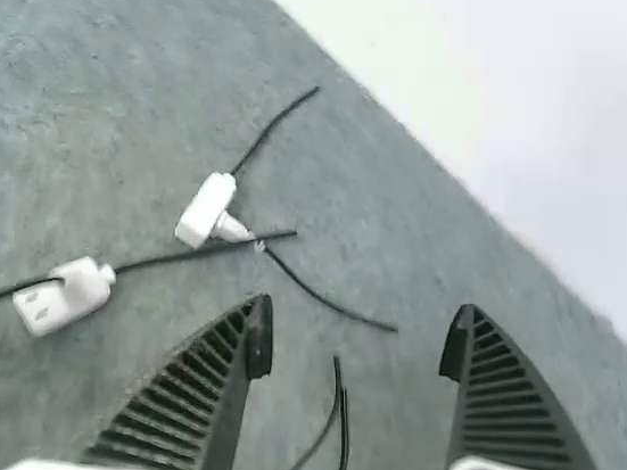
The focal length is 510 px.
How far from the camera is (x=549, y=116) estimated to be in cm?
38.2

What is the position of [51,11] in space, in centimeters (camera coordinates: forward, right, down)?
(38.7, -19.6, -16.7)

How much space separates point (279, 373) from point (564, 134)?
0.28 m

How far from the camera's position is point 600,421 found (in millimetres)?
450

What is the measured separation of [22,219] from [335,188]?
22.8cm

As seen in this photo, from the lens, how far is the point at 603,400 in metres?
0.46

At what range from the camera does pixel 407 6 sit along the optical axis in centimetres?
39.1

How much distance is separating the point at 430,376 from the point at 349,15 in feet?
0.99

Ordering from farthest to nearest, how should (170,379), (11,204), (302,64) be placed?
(302,64), (11,204), (170,379)

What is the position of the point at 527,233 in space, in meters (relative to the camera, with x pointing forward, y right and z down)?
(0.469, 0.196, -0.001)

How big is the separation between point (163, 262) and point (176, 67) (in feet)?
0.53

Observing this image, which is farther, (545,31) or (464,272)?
(464,272)

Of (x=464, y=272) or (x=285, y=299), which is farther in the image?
(x=464, y=272)

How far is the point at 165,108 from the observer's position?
0.40 meters

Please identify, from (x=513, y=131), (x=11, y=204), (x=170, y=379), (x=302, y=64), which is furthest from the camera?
(x=302, y=64)

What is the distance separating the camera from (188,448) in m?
0.08

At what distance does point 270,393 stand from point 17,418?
5.97 inches

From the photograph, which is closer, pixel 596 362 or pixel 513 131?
pixel 513 131

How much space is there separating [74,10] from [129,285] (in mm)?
219

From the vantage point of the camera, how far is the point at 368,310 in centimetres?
40.2

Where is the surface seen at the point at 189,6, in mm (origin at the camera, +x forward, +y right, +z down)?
(433, -104, -192)

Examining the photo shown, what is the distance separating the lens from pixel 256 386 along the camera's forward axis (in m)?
0.35

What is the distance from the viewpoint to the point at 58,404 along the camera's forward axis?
30.9 cm
